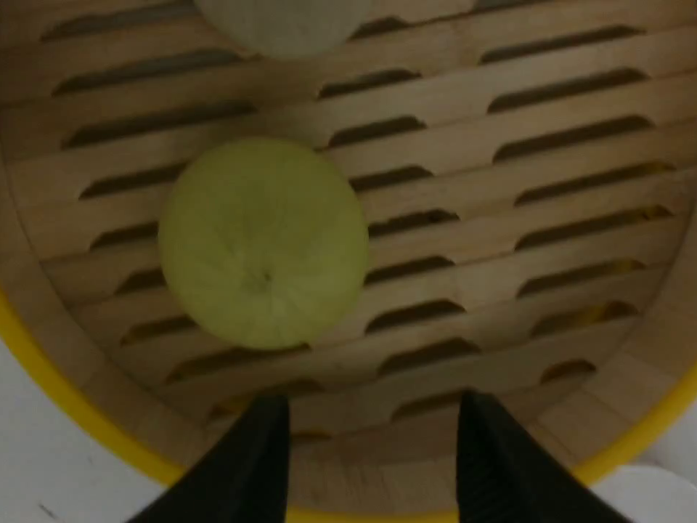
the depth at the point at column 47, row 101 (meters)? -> 0.183 meters
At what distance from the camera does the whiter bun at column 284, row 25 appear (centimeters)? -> 19.6 centimeters
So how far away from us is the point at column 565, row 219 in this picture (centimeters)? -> 20.7 centimeters
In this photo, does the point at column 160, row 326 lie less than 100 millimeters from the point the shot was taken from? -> No
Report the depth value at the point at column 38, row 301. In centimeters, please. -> 17.5 centimeters
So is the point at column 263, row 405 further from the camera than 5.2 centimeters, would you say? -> Yes
